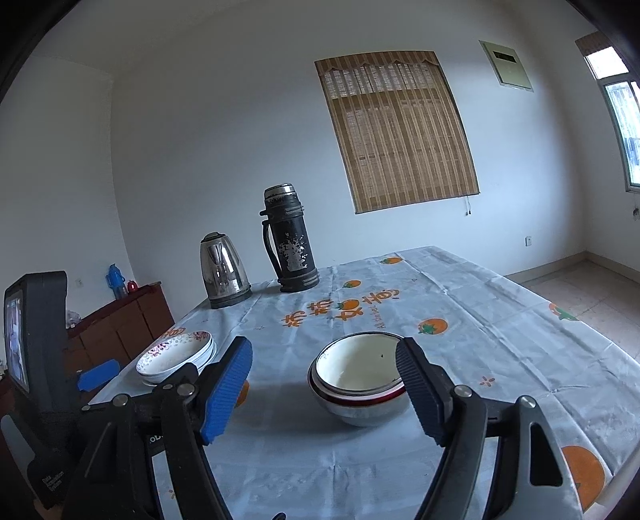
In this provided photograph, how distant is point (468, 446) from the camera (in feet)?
0.17

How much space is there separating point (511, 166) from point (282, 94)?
226.1 cm

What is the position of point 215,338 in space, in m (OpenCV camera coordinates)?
(-0.261, 0.154, 0.547)

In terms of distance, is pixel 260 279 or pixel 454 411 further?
pixel 260 279

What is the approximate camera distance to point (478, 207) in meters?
1.86

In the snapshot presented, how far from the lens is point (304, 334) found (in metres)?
0.48

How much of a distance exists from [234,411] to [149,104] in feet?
10.39

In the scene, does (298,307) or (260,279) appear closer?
(298,307)

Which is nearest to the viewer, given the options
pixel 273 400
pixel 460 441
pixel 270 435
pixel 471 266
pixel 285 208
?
pixel 460 441

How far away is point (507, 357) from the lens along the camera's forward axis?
252mm

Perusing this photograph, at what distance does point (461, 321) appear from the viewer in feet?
1.24

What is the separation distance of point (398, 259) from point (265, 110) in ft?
6.00

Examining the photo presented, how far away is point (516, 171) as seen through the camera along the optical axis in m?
1.70

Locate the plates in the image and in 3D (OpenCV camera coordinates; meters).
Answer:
(176, 356), at (-0.316, 0.176, 0.445)

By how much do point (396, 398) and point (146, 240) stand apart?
284.9cm

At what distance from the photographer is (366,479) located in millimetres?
164

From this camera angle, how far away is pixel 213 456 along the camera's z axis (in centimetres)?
21.0

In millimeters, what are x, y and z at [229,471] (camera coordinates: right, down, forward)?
(-100, 212, 188)
